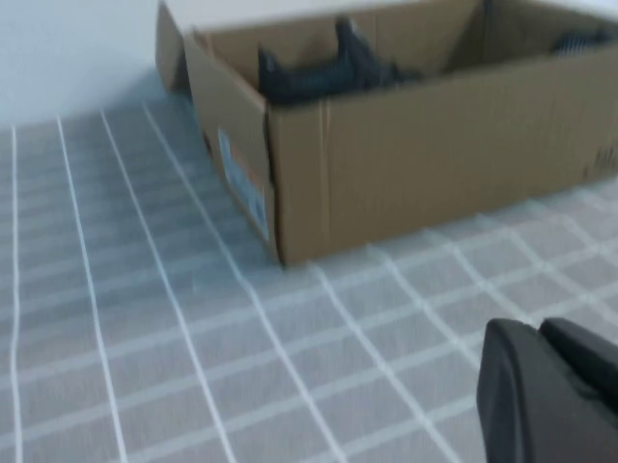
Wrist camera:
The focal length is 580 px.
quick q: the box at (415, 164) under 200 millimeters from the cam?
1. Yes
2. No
2

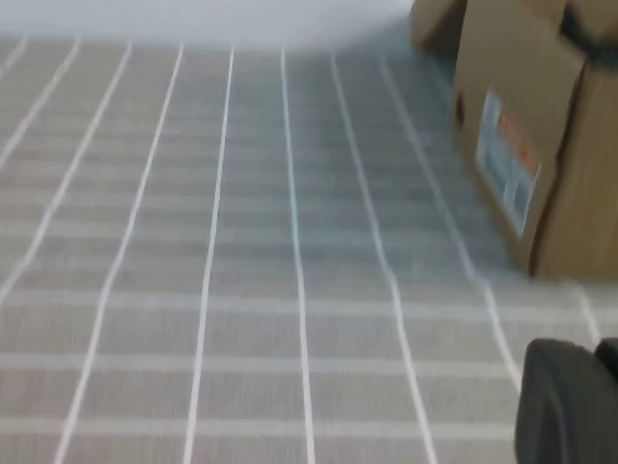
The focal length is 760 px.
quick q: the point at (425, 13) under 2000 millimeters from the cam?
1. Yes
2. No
1

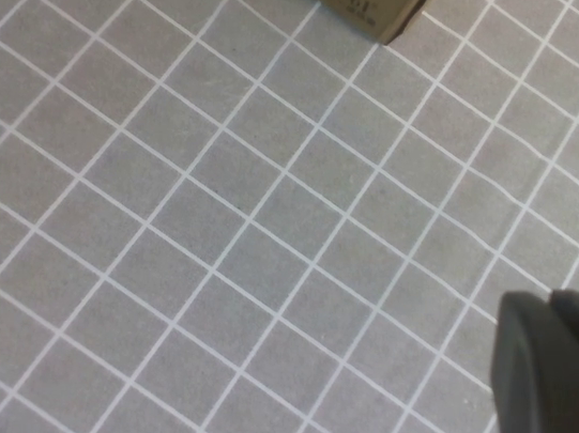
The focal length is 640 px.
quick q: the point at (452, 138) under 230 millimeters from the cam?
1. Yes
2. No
2

